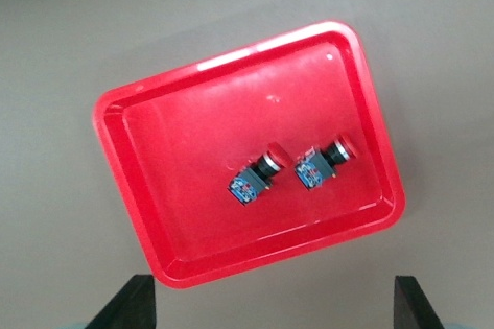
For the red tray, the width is 332 mm.
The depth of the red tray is 511 mm.
